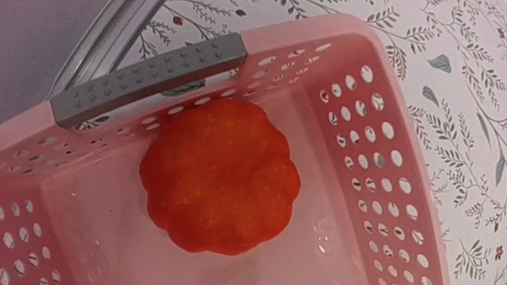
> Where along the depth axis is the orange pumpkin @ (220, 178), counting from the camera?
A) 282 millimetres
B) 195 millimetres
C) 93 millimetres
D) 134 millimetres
D)
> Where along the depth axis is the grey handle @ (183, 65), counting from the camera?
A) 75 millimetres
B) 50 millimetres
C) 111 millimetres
C)
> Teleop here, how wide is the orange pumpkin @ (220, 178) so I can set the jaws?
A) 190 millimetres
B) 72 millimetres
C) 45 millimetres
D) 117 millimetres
B)
